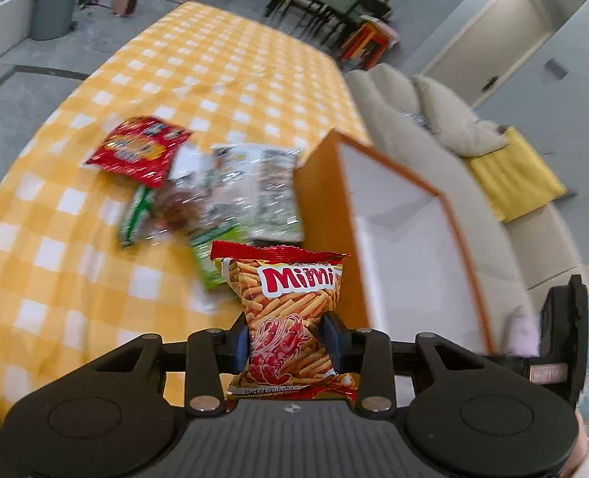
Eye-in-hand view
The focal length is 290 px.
closer to camera (pixel 94,92 vs pixel 328,236): pixel 328,236
pixel 377,202 camera distance: 0.421 metres
real distance pixel 501,242 to pixel 444,268: 0.720 metres
depth to pixel 150,246: 0.253 metres
farther of pixel 444,268 and pixel 501,242: pixel 501,242
pixel 436,63 distance from lens: 2.160 metres
